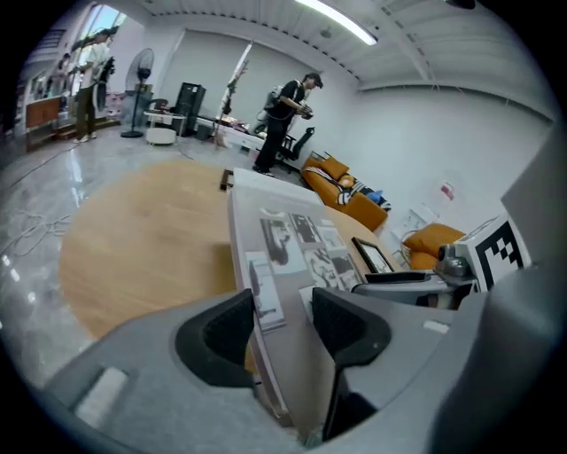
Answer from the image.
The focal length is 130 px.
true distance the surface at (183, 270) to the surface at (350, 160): 3.04 meters.
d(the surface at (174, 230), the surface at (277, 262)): 0.18 meters.
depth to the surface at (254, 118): 2.76 meters.
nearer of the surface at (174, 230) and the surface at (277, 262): The surface at (277, 262).
